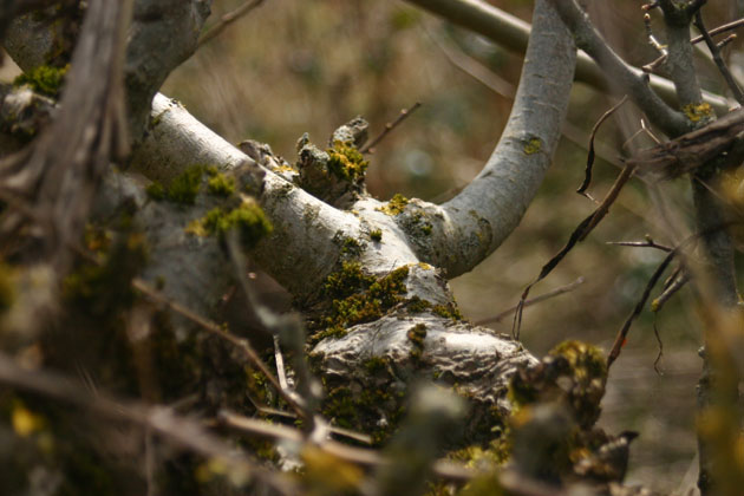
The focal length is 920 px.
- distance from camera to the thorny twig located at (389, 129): 685mm
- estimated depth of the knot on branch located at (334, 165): 555mm
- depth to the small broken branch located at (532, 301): 574mm
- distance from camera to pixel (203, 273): 405mm
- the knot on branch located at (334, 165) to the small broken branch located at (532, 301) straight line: 149mm
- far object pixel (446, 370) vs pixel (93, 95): pixel (446, 370)
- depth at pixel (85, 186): 349mm
